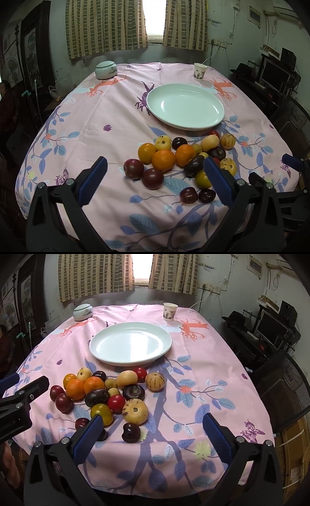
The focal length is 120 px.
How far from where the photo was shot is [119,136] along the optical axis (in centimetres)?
29.5

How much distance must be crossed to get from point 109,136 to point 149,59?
112.9 centimetres

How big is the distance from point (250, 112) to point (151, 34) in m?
1.184

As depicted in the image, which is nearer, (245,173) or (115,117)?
(245,173)

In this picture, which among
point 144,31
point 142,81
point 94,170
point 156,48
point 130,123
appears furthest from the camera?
point 156,48

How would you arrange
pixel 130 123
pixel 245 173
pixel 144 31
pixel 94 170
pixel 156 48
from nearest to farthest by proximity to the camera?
pixel 94 170
pixel 245 173
pixel 130 123
pixel 144 31
pixel 156 48

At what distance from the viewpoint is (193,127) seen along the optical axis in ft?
0.891

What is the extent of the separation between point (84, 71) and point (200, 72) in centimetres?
129.9

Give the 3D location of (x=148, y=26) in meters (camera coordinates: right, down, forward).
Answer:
(-0.065, -1.012, 0.948)

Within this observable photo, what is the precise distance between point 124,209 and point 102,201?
0.043 metres

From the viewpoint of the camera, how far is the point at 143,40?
98.4 cm

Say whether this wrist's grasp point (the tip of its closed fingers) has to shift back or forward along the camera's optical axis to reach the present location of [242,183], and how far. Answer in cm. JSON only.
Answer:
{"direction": "back", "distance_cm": 7.2}

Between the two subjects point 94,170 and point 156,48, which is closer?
point 94,170

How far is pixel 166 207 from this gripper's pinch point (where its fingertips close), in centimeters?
10.4

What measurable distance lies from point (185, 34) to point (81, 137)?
3.733 feet

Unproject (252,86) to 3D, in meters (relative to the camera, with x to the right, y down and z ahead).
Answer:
(0.955, -0.362, 0.837)

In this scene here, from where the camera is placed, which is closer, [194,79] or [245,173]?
[245,173]

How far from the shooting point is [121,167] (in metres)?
0.229

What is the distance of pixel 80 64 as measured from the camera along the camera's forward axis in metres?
1.095

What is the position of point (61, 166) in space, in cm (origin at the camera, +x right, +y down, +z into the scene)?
(-22.6, 10.4, 20.8)

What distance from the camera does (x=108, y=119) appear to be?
0.343 meters

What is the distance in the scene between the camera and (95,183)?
7.9 cm

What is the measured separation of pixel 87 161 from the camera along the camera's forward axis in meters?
0.232

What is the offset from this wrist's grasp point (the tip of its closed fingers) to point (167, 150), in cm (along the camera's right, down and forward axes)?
(2.4, 1.7, 9.1)

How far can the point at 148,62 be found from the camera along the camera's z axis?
1.183 m

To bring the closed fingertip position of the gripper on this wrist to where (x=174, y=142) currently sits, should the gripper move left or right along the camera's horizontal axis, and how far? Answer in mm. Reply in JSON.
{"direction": "right", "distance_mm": 44}

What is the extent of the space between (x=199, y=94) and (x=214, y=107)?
0.270 ft
